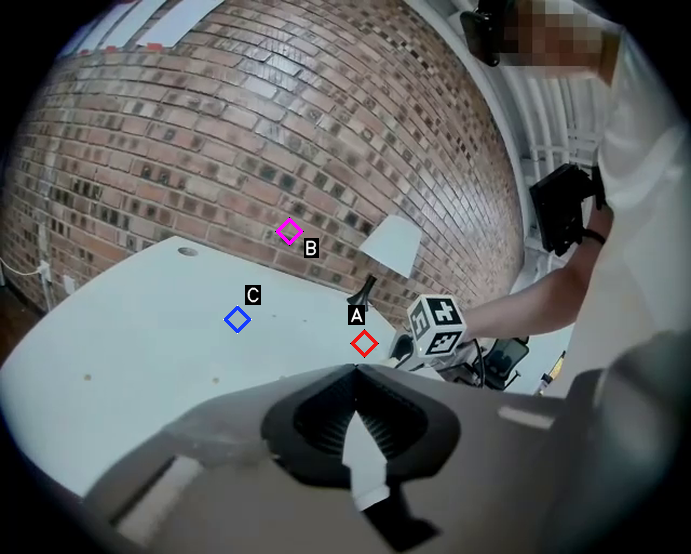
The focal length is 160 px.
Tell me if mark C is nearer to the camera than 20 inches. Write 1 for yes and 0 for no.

1

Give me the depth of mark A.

16.1 inches

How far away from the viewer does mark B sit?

21.0 inches

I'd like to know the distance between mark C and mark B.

14.3 inches

